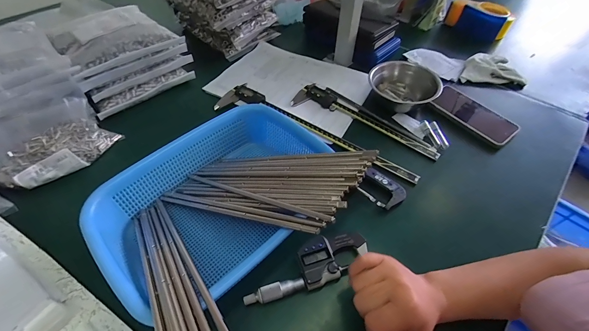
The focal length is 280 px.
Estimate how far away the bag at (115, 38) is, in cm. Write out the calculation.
Endpoints: (77, 79), (184, 39)
Real span ≈ 20.7 cm
Span in pixels = √((184 - 77)² + (79 - 39)²) = 114 px
Distance from the camera = focal length · real span / span in pixels = 280 · 20.7 / 114 = 50.8 cm
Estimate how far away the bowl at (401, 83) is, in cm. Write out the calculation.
Endpoints: (370, 85), (443, 85)
Real span ≈ 14.3 cm
Span in pixels = 443 - 370 = 73 px
Distance from the camera = focal length · real span / span in pixels = 280 · 14.3 / 73 = 54.8 cm
